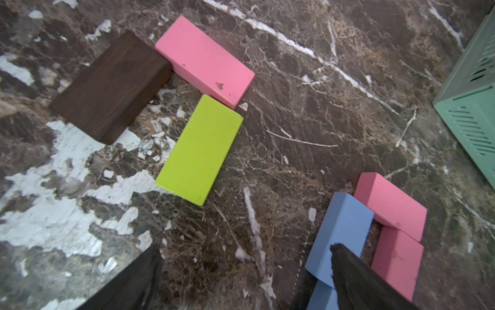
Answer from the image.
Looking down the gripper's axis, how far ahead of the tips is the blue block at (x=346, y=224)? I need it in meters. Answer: 0.03 m
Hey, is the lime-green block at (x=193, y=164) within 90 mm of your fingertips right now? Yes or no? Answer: yes
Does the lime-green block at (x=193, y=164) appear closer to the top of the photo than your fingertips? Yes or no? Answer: yes
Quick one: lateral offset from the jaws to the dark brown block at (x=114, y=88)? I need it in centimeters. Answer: left by 8 cm
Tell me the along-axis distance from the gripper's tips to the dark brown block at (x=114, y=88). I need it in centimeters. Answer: 4 cm
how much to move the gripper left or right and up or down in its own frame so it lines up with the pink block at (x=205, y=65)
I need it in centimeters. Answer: left by 3 cm, up by 9 cm
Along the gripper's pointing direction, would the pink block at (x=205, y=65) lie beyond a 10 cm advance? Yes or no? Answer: no
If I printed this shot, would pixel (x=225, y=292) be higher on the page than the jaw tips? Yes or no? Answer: no
